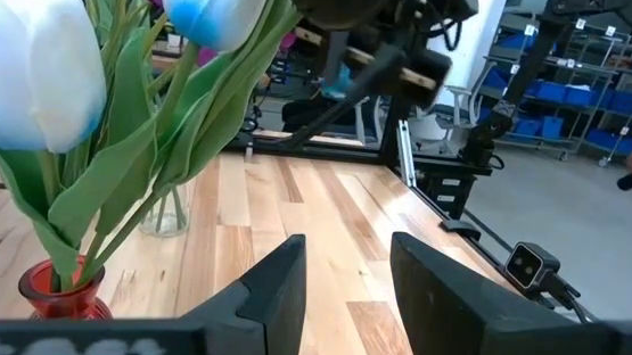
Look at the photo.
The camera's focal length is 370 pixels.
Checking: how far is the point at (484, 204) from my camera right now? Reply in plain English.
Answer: 3.24 m from the camera.
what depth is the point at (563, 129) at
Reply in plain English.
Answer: Roughly 5.25 m from the viewpoint.
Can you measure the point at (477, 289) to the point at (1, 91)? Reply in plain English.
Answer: Roughly 0.11 m in a straight line.
